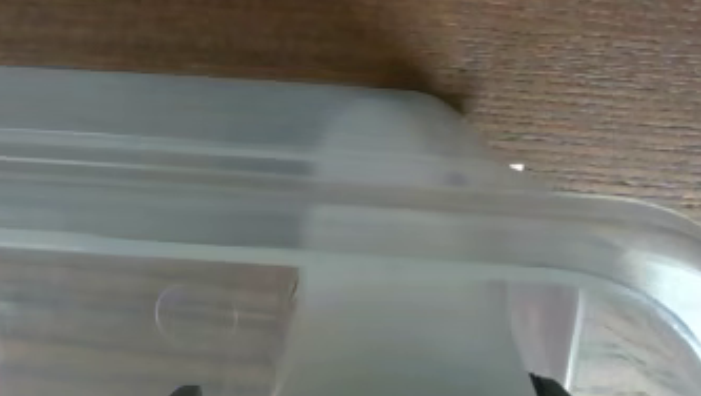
Prompt: How far back from the lens is the point at (163, 367) (cm)? Number only.
Response: 17.8

Prompt: Please determine whether the point at (83, 38) is closer to the camera than the point at (74, 314). Return a boolean.
Response: True

Prompt: What's the as-the-crow-flies distance from the point at (163, 367) to the point at (47, 295) (cm)? Number only.
Response: 3.4

Prompt: Are the camera and the point at (47, 295) more than 9.5 centimetres apart? Return a boolean.
Response: True

Prompt: Camera-to-point at (487, 85) range (cm)? Number only.
Response: 15.1

Prompt: What depth does the camera see the point at (573, 226) at (cm)? Number only.
Response: 16.1

Prompt: Depth to the point at (9, 302), please. Measure in cm. Number only.
Response: 17.2

